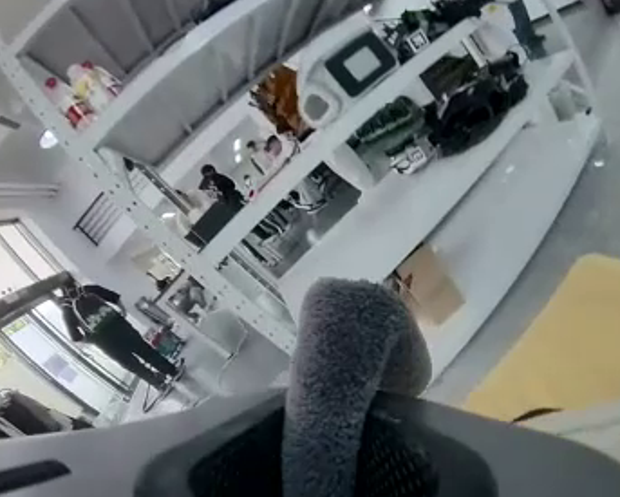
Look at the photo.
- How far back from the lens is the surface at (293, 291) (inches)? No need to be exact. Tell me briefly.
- Depth: 43 inches.
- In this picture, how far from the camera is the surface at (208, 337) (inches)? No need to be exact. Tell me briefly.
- About 80 inches.
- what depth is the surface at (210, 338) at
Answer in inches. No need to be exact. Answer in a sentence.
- I'd estimate 80 inches.
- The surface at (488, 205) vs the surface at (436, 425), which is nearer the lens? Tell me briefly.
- Going with the surface at (436, 425).
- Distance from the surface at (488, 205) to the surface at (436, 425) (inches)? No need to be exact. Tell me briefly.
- Approximately 63 inches.
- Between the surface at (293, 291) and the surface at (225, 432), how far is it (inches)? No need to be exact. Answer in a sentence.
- My estimate is 41 inches.
